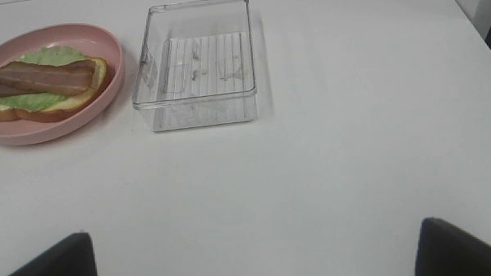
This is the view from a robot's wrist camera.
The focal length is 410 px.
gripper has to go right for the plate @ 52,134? No.
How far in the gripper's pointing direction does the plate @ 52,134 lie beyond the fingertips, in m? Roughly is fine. 0.33 m.
